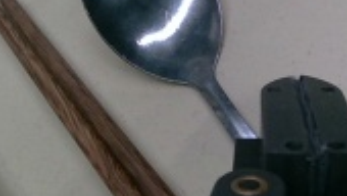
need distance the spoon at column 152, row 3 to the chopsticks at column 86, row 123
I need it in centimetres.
about 3.8cm

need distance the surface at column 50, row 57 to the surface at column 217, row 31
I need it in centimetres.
about 5.1cm

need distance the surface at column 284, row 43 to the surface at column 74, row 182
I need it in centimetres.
about 6.9cm

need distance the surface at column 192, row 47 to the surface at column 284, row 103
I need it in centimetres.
about 4.3cm

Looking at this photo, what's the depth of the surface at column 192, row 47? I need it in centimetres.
about 12.6cm

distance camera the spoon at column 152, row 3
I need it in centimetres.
about 11.2cm

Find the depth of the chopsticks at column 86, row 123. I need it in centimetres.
about 12.6cm

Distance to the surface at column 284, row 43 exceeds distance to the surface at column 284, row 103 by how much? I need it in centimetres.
about 3.5cm

